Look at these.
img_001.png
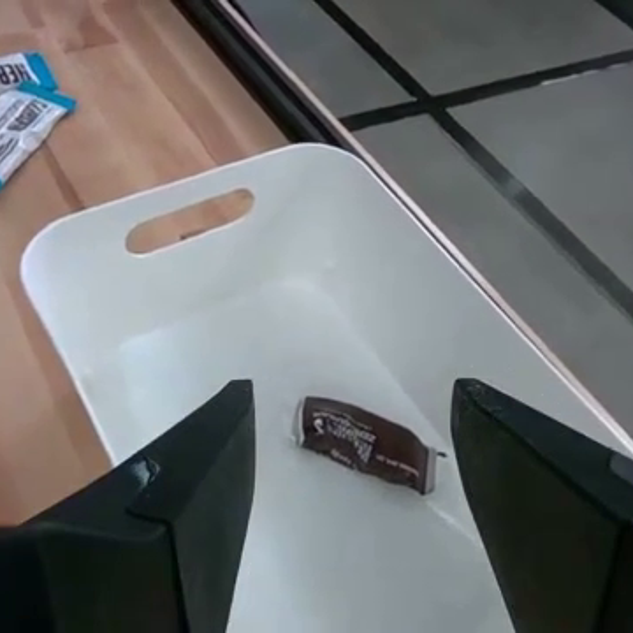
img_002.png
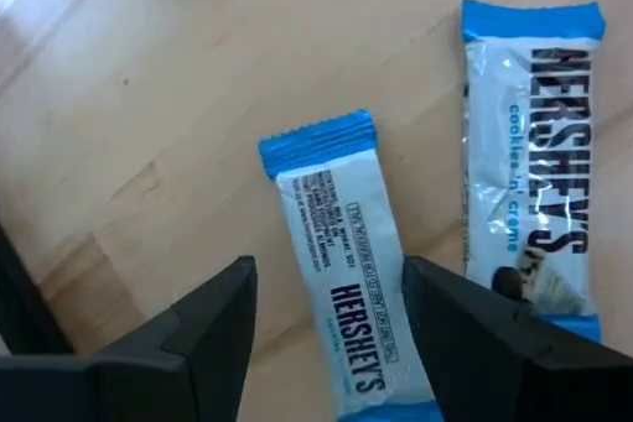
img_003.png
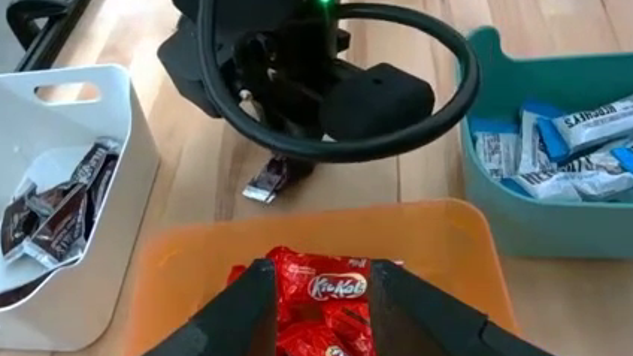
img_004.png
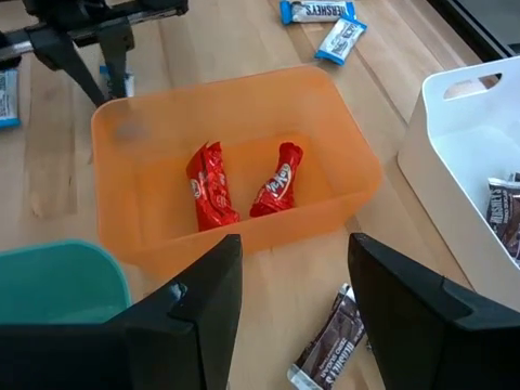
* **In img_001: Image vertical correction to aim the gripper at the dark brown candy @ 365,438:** Down
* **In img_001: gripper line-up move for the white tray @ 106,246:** Left 9 cm, up 0 cm
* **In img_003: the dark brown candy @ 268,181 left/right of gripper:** Left
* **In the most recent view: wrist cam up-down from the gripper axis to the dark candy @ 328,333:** Down 11 cm
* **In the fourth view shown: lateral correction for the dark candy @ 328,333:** Right
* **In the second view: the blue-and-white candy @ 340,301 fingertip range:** 1 cm
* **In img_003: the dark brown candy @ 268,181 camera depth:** 35 cm
